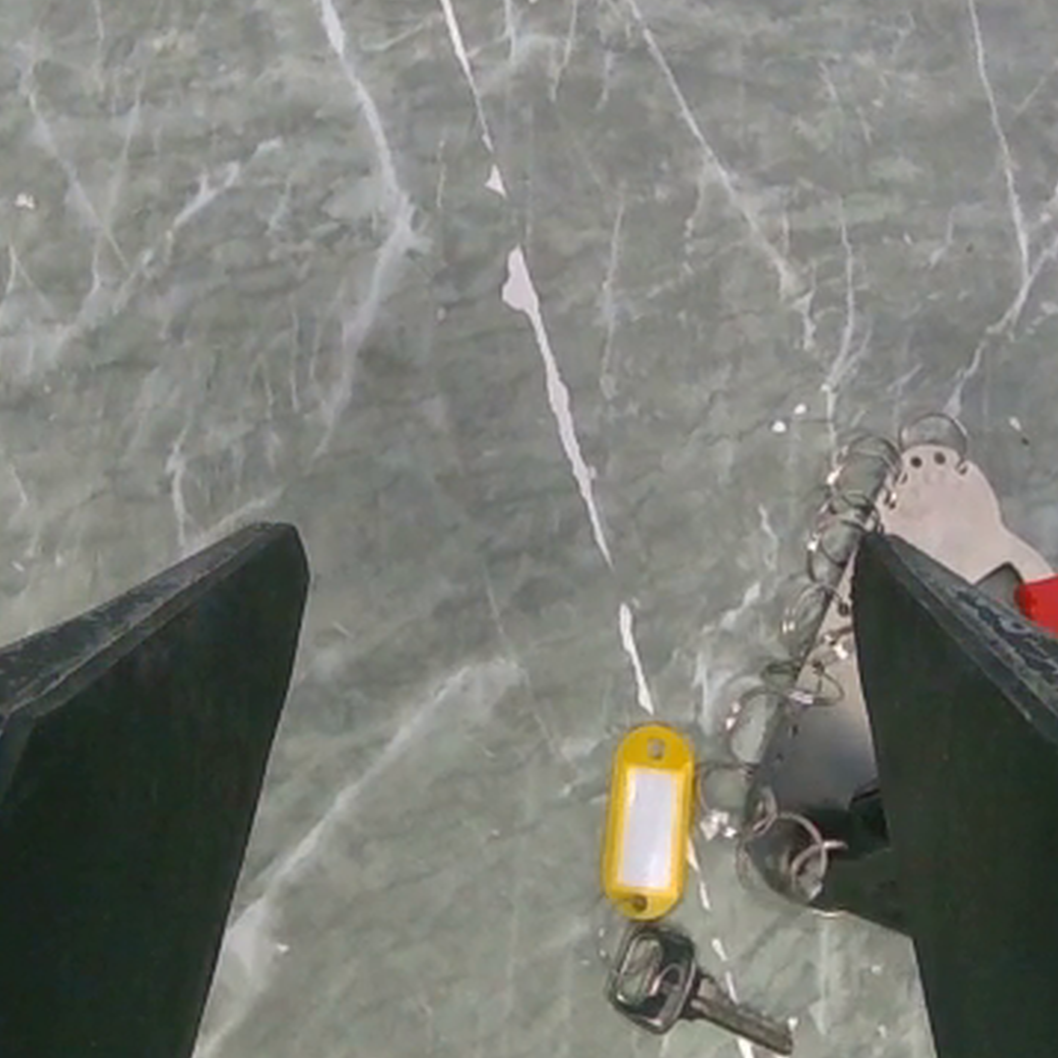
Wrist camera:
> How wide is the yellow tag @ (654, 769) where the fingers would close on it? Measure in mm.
21 millimetres
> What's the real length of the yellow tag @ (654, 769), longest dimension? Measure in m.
0.048 metres
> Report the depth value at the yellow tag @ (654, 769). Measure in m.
0.309 metres
